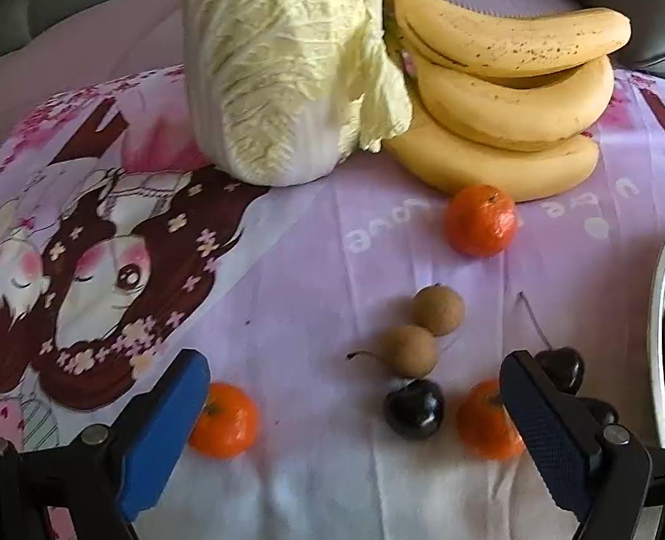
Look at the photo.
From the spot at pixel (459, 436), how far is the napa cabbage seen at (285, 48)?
18.3 cm
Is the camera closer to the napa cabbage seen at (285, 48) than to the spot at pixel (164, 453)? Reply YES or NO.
NO
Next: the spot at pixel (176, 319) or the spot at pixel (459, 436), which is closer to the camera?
The spot at pixel (459, 436)
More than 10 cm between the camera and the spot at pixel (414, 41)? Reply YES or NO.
YES
